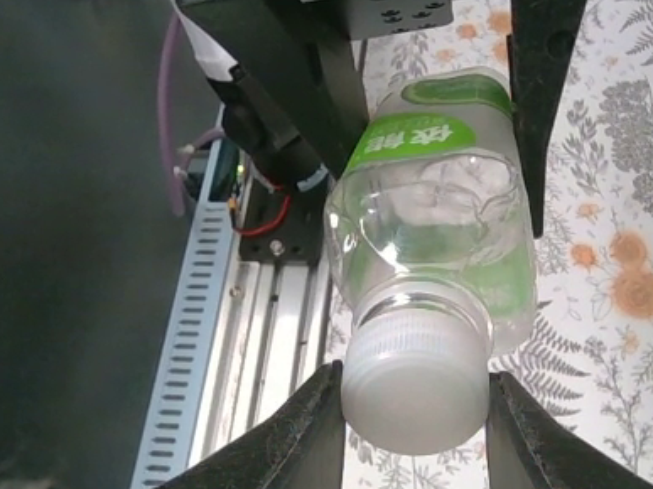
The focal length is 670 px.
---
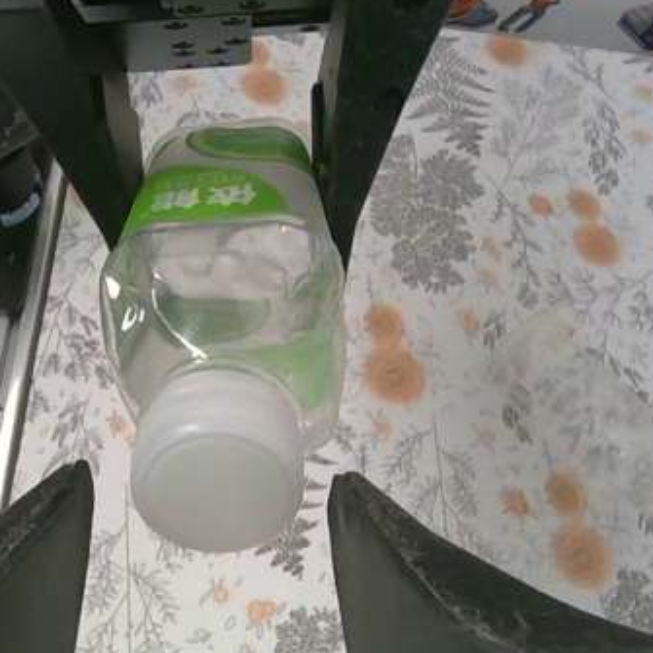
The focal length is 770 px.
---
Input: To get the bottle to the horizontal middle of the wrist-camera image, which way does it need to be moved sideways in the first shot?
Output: Left
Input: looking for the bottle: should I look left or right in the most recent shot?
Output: Left
